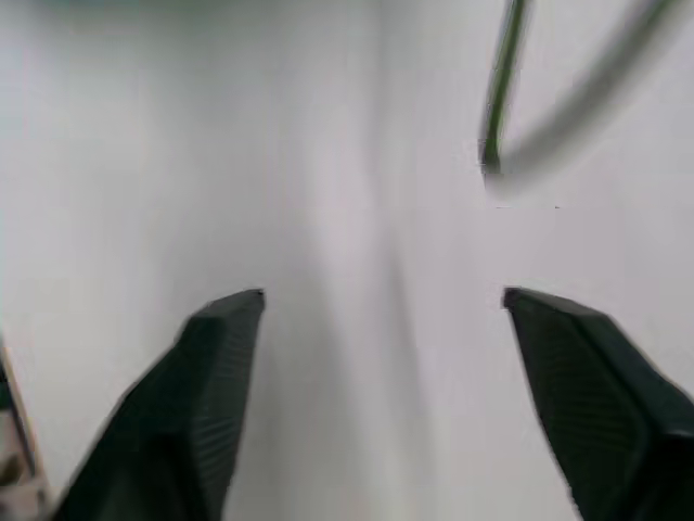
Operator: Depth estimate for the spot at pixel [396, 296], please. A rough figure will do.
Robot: About 18 centimeters.
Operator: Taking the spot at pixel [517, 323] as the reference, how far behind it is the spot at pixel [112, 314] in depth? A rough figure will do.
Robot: Around 4 centimeters, I think.
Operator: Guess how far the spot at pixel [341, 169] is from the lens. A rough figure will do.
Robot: Close to 16 centimeters.
